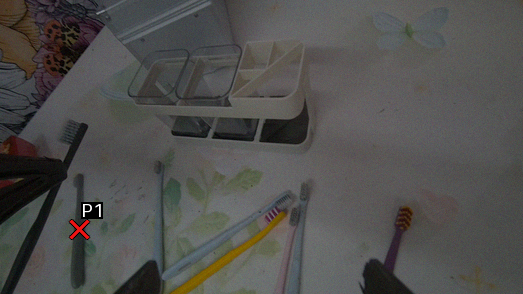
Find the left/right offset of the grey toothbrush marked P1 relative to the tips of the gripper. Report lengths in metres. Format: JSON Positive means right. {"right_m": -0.291}
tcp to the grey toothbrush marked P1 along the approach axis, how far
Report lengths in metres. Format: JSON {"answer_m": 0.203}
